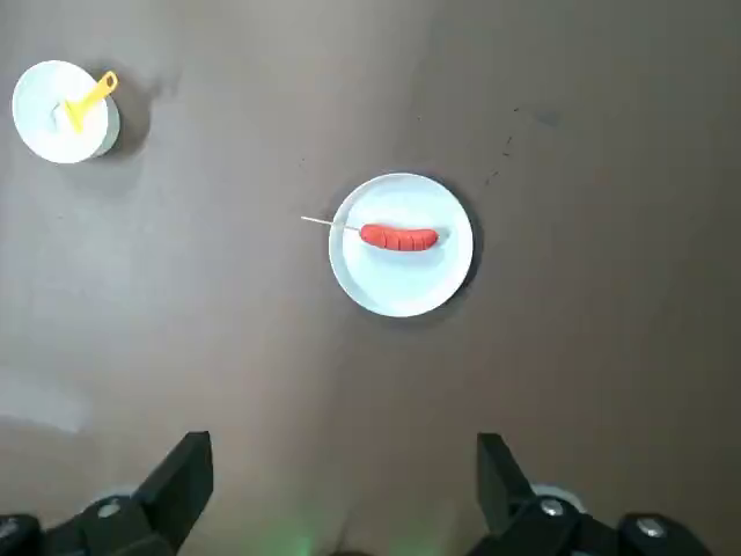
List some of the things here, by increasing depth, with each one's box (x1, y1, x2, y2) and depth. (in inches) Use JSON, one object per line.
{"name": "white bowl", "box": [12, 60, 120, 163], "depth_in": 21.8}
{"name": "yellow brush", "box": [61, 71, 118, 133], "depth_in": 21.9}
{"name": "red sausage on stick", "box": [301, 217, 439, 251], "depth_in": 22.0}
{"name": "white plate", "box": [329, 174, 474, 317], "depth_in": 23.5}

